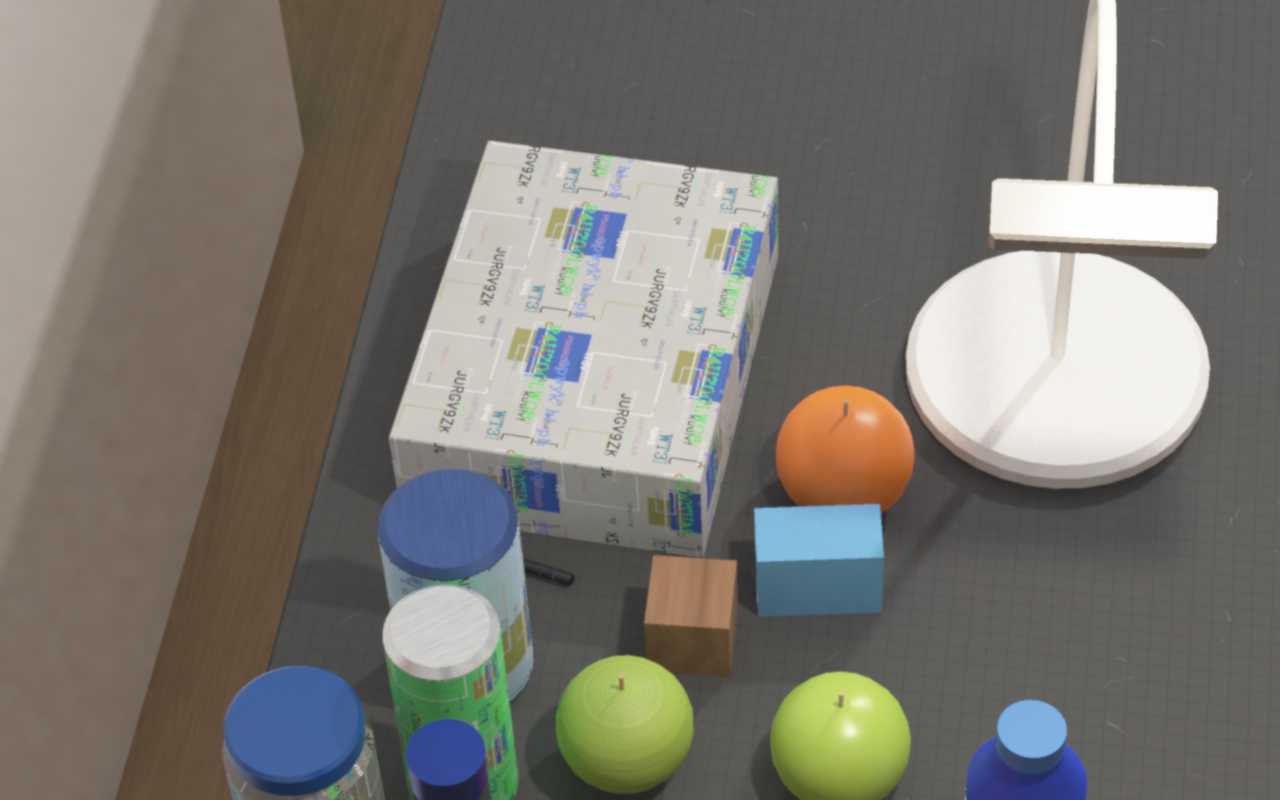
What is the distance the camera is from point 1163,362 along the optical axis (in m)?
1.695

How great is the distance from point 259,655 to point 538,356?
113.4 centimetres

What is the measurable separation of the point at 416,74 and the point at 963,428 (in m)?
1.579

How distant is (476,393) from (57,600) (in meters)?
0.886

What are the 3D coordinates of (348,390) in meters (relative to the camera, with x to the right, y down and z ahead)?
(-0.156, -0.005, 1.727)

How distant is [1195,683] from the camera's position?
1.587m

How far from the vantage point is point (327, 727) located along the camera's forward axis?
1.462 meters

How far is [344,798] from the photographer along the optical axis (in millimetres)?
1466

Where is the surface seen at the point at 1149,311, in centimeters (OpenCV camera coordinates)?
(27.0, -4.7, 171.7)

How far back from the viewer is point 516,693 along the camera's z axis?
1.589 metres

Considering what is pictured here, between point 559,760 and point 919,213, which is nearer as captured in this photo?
point 559,760

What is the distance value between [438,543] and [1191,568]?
39.3cm

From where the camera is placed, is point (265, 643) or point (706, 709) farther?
point (265, 643)

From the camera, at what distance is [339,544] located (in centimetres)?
166.1

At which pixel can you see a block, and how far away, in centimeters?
(819, 560), 158.7 centimeters

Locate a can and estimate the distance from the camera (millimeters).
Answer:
(452, 673), 1447 millimeters

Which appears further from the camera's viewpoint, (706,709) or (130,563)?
(130,563)

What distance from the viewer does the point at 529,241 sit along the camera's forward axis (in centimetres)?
170.4

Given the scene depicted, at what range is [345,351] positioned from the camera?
2941 mm
